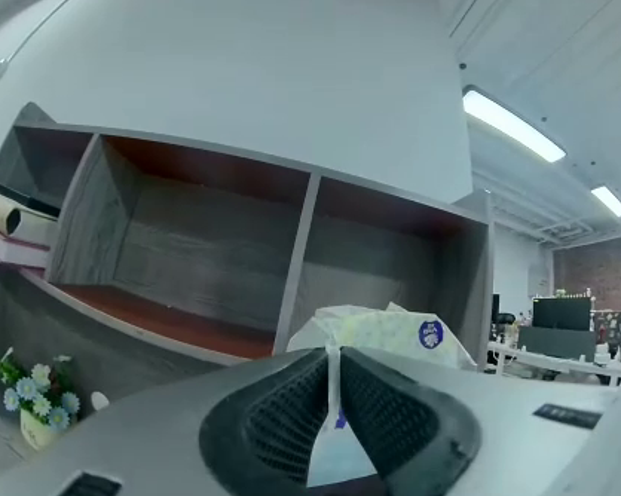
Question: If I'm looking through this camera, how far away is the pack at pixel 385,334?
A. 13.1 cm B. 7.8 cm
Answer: A.

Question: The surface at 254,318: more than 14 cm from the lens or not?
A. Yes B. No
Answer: A.

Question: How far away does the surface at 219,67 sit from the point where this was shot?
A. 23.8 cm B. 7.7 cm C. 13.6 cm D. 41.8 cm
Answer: D.

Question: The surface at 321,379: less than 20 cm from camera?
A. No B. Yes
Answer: B.

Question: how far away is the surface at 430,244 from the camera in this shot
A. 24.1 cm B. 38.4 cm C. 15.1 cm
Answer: B.

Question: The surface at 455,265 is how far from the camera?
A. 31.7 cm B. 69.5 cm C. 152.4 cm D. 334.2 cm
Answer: A.

